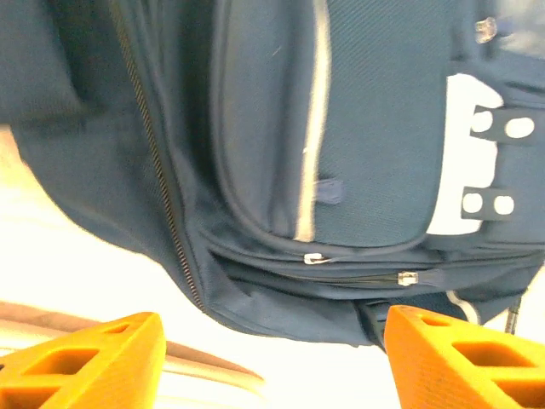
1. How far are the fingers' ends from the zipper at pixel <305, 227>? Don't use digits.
Eight centimetres
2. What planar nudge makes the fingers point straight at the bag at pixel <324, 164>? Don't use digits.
Three centimetres right and one centimetre up
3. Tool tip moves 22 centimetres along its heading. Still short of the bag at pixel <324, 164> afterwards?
No
